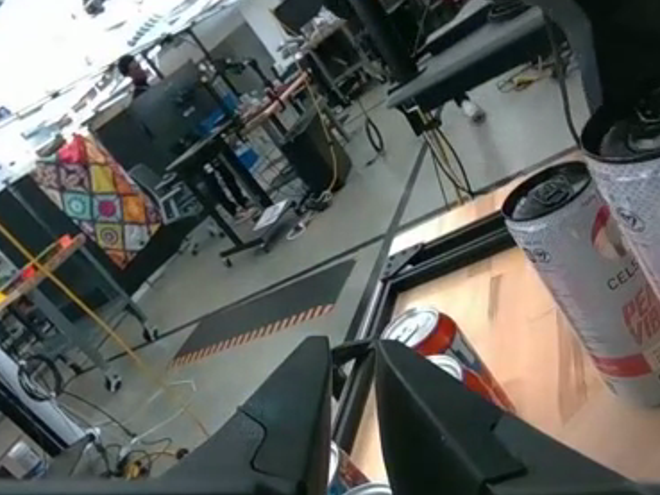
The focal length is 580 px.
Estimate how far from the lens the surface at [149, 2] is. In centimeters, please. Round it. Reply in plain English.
Relative to the camera, the surface at [149, 2] sits at a depth of 516cm.
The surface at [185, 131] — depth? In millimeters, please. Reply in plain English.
The camera sees the surface at [185, 131] at a depth of 4380mm.
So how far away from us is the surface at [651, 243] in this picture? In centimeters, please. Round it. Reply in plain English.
The distance between the lens and the surface at [651, 243] is 20cm.
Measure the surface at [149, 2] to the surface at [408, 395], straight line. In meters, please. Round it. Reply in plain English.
Going straight from the surface at [149, 2] to the surface at [408, 395] covers 5.78m.
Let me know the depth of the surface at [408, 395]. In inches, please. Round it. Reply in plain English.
The range from the camera to the surface at [408, 395] is 3in.
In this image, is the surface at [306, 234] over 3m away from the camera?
Yes
